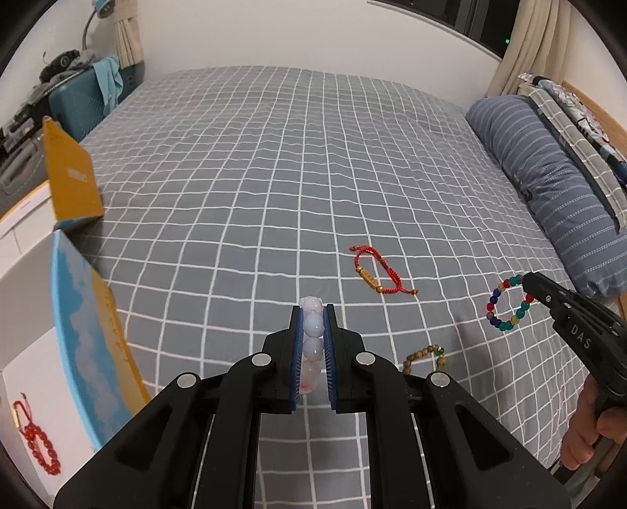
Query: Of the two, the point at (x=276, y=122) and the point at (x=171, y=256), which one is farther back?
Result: The point at (x=276, y=122).
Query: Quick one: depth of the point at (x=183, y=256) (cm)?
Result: Approximately 27.0 centimeters.
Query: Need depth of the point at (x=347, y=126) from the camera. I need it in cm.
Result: Approximately 57.0 centimeters.
